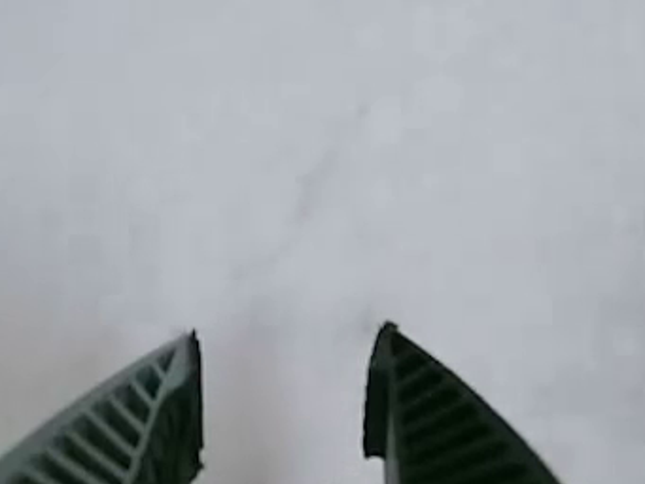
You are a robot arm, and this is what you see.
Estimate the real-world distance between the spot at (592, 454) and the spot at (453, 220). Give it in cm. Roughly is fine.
5
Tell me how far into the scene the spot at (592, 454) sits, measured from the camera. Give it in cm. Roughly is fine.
16
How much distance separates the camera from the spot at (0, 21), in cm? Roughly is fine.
23
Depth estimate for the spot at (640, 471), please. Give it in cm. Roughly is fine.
15
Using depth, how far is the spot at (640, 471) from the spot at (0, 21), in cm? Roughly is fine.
19
